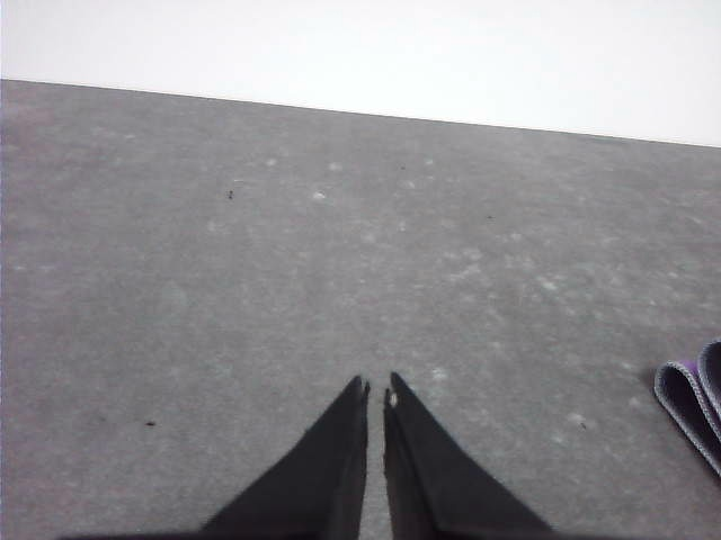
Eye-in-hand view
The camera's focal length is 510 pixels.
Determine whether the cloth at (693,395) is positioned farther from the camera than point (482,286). no
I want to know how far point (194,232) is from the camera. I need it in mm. 393
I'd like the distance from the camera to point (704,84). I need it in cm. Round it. 74
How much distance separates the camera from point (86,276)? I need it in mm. 331
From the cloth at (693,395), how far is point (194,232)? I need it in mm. 351
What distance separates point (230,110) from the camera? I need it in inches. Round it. 26
